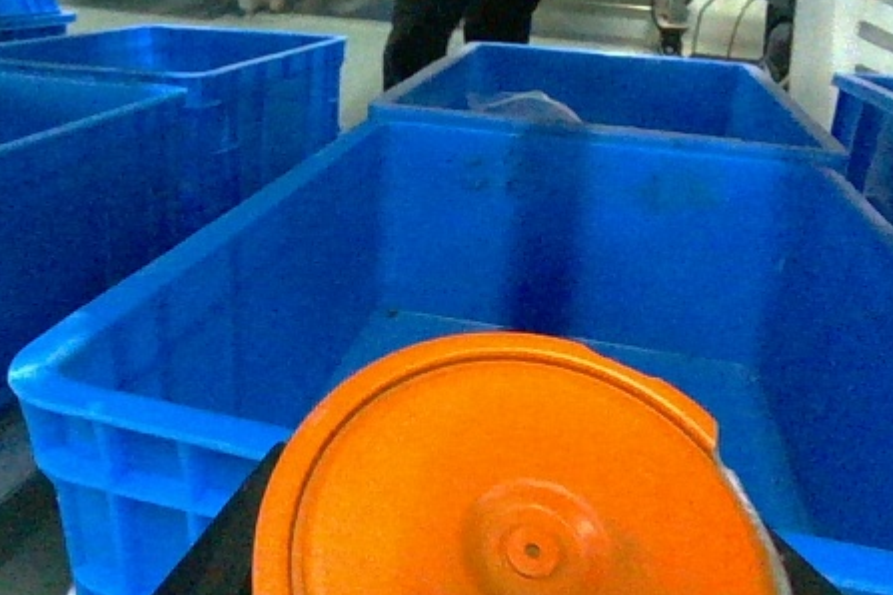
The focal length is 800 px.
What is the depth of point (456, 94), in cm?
86.9
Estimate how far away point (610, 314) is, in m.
0.620
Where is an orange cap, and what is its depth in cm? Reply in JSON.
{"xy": [510, 546], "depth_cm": 6.4}
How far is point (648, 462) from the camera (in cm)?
6.9
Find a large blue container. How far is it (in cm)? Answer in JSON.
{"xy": [838, 330], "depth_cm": 44.7}
